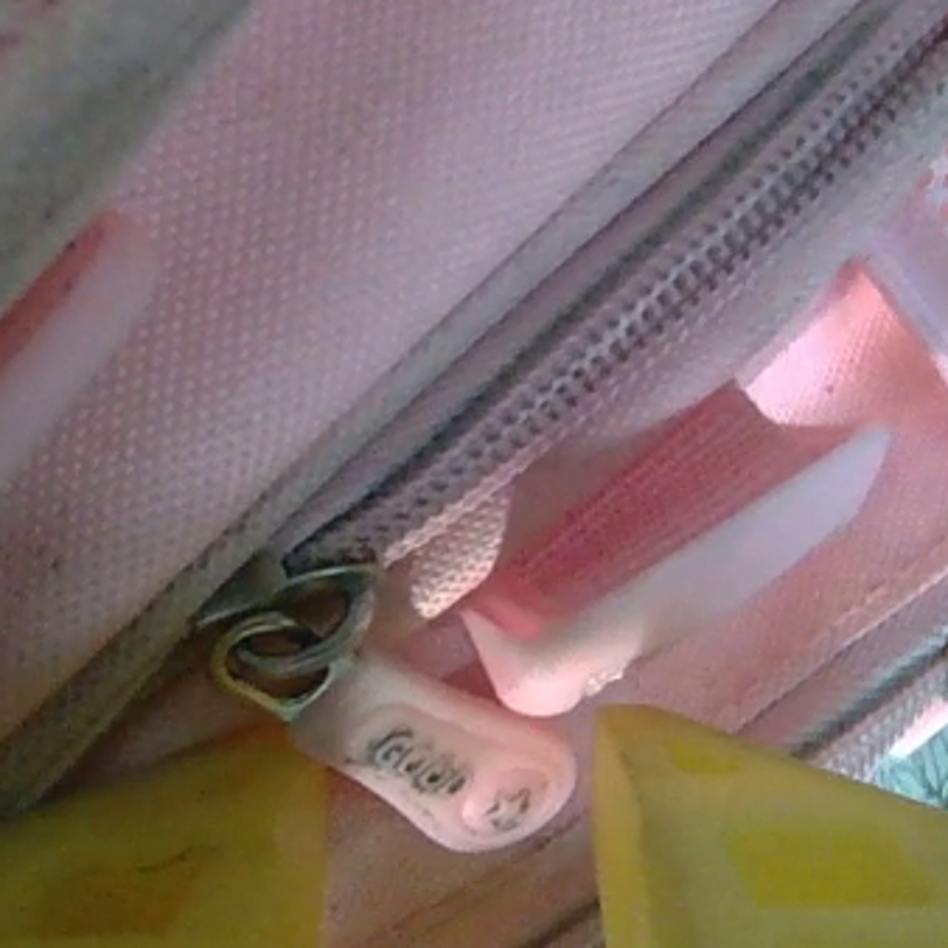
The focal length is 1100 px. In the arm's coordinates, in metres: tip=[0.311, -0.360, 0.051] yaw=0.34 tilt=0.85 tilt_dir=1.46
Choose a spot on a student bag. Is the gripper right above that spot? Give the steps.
Student bag: at (654, 29)
Going straight down, the gripper lands at: (459, 765)
Error right in the image ≈ 0.000 m
Error up in the image ≈ 0.052 m
Image right, in the arm's axes = (cos(yaw), sin(yaw)) = (cos(0.34), sin(0.34)) = (0.943, 0.333)
Image up, in the arm's axes = (-sin(yaw), cos(yaw)) = (-0.333, 0.943)
Move = error right · image right + error up · image up = 0.000 · (0.943, 0.333) + 0.052 · (-0.333, 0.943) = (-0.017, 0.049) m
Target = tip + move = (0.311, -0.360) + (-0.017, 0.049) = (0.294, -0.311) m
Distance to move = √((-0.017)² + 0.049²) = 0.052 m
Lined up (within 0.02 m)? 0.052 ≥ 0.02, so no
